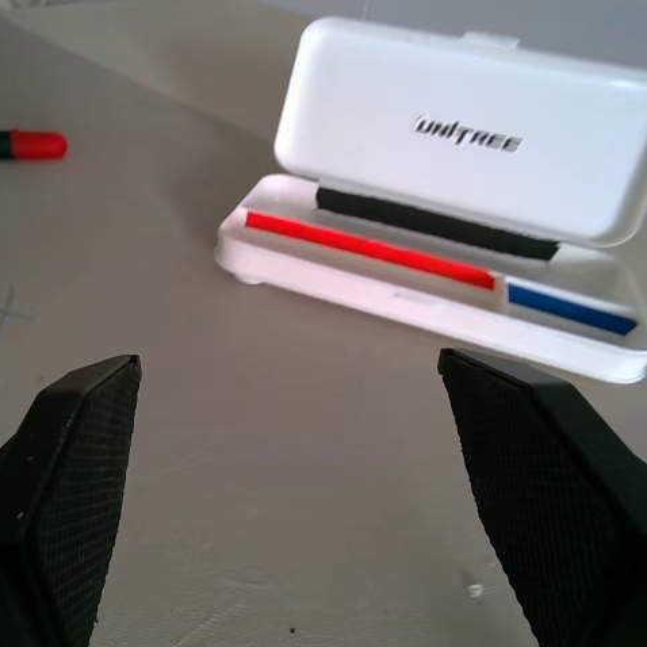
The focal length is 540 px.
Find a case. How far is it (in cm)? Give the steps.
Position in the image: (473, 137)
Endpoints: (277, 135), (636, 228)
Span in the image = √((636 - 277)² + (228 - 135)²) = 371 px
Real span ≈ 18.1 cm
Distance = focal length · real span / span in the image = 540 · 18.1 / 371 = 26.3 cm
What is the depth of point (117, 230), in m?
0.305
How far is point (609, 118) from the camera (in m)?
0.237
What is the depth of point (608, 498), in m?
0.059
